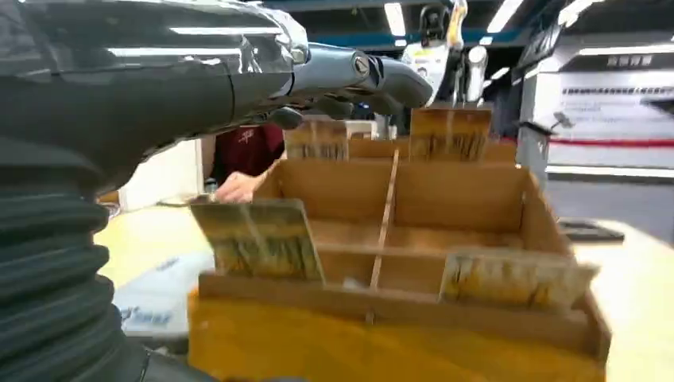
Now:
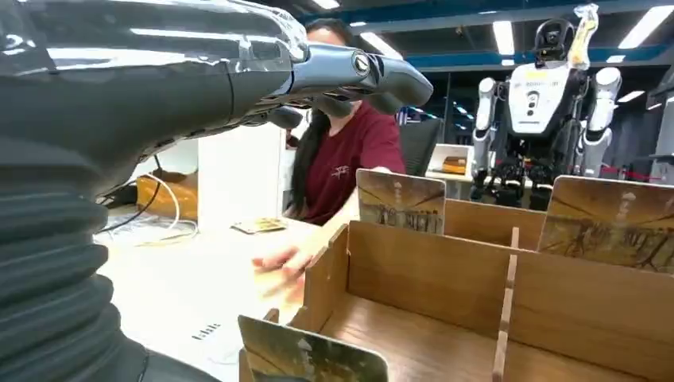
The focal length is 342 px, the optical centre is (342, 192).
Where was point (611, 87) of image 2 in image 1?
[480, 64]
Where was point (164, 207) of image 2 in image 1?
hidden
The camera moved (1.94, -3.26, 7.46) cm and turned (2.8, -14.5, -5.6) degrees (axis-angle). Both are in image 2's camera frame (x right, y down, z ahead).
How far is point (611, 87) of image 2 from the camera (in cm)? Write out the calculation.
In image 1: (480, 64)
Lens distortion: small
With the camera's turn undone = (480, 64) rotated by (-2.8, 14.5, 5.6) degrees = (605, 85)
Disparity in x = 605 - 611 = -6 px, too small to triangulate
Depth by eye ≈ 162.3 cm
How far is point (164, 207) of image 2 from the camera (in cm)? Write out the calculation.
In image 1: hidden, so can't triangulate
Depth by eye ≈ 67.0 cm
